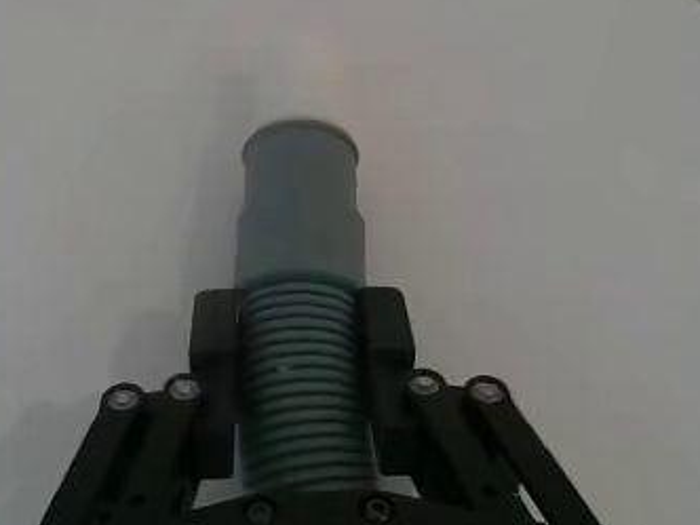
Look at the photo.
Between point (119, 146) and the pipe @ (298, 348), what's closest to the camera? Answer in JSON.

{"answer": "pipe @ (298, 348)"}

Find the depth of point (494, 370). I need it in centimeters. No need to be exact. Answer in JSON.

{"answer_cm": 17}

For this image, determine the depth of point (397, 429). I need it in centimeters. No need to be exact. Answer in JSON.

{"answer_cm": 14}

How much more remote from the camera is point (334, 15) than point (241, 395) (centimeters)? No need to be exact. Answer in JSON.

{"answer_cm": 7}

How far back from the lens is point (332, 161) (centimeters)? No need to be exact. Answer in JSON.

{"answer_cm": 17}

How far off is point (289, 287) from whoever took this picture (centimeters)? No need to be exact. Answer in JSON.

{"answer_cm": 16}

